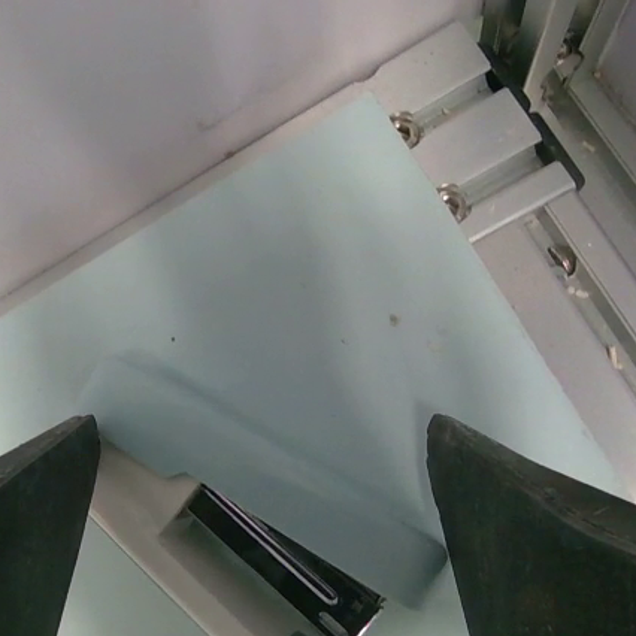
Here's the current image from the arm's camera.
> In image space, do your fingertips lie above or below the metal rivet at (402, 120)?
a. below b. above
a
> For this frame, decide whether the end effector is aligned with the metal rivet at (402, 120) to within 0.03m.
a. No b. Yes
a
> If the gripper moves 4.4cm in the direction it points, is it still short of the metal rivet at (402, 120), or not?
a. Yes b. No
a
